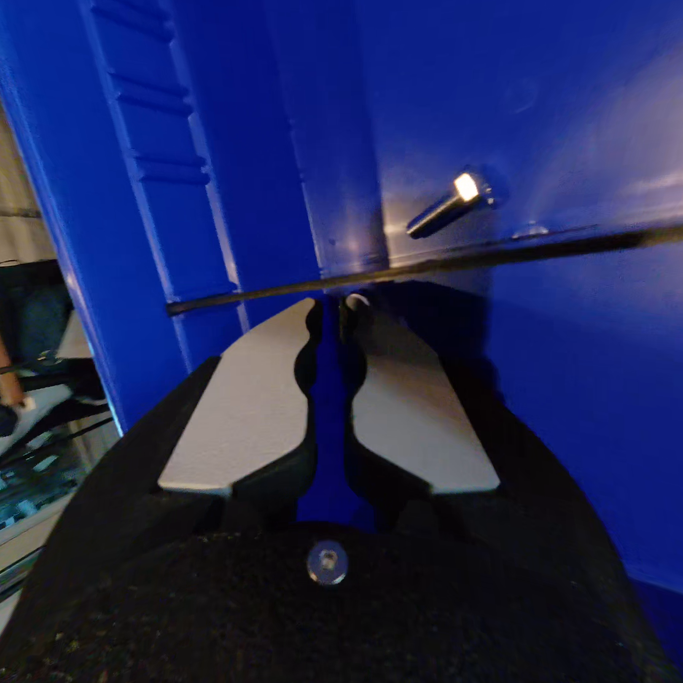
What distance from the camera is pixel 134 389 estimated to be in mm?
108

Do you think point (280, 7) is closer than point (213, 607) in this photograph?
No

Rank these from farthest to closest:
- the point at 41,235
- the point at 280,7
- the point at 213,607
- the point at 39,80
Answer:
the point at 41,235, the point at 280,7, the point at 39,80, the point at 213,607

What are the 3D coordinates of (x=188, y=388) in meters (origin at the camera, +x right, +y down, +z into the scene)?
(-0.038, 0.012, 0.084)

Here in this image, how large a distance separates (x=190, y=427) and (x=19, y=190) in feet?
11.083

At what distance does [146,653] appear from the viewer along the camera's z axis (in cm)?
4.2

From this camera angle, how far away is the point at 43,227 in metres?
2.290

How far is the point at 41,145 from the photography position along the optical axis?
0.289 ft

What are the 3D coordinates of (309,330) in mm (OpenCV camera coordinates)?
(-11, -4, 112)

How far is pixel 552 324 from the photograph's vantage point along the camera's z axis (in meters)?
0.124

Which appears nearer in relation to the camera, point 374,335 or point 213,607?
point 213,607

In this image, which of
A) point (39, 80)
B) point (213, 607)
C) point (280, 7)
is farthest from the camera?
point (280, 7)

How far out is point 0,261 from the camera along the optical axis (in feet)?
8.671

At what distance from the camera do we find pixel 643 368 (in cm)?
11.4

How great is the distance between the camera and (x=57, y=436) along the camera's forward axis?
357.5cm

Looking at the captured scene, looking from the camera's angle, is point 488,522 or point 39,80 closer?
point 488,522

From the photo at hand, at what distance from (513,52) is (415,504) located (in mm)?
135

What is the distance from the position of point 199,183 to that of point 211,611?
0.126 metres

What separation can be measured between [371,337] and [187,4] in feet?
0.444

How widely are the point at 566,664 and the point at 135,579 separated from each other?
57mm

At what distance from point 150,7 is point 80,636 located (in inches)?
6.42

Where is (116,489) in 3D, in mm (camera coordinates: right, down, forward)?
(-42, 27, 62)

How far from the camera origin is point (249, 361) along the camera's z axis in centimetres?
9.4
